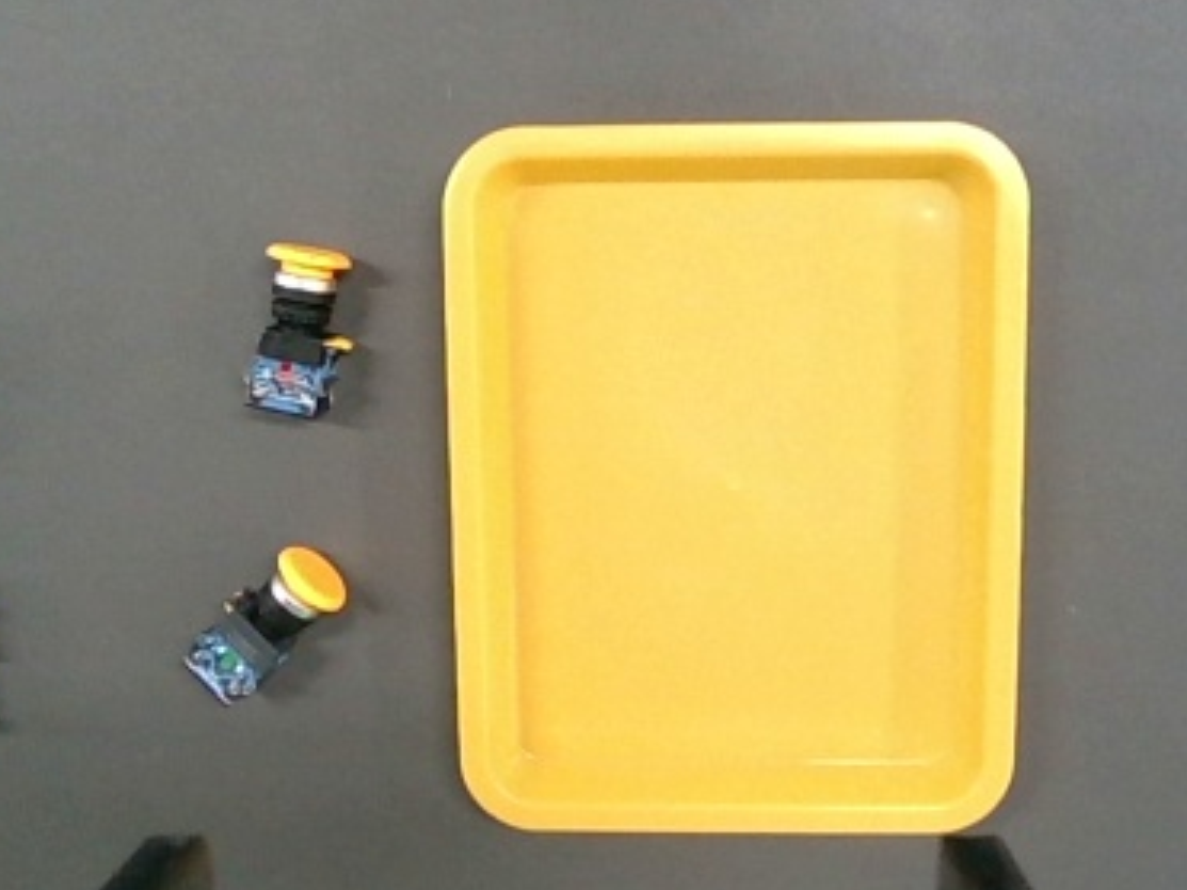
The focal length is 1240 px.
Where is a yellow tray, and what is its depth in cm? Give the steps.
Pixel: (734, 340)
Opposite edges: (735, 126), (735, 830)
Span in pixels = 830 - 126 = 704 px
Physical span: about 33.1 cm
Distance = focal length * physical span / span in pixels = 1240 * 33.1 / 704 = 58.3 cm
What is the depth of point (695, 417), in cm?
60.0
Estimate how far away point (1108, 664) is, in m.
0.606
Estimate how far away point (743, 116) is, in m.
0.583
